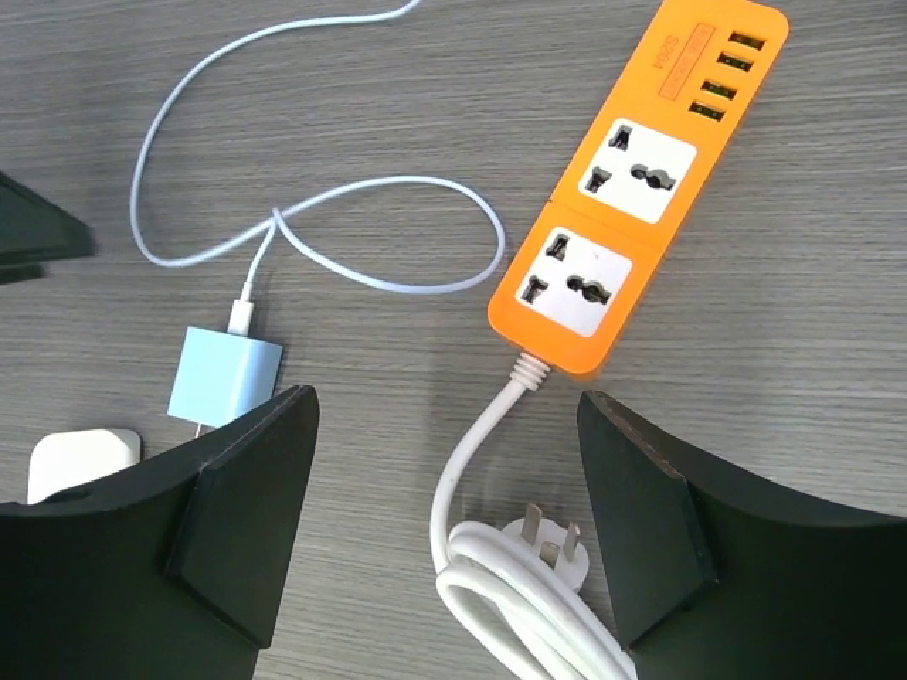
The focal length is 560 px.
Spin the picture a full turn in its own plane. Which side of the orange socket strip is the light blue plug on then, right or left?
Left
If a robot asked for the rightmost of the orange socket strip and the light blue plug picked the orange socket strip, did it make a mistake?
No
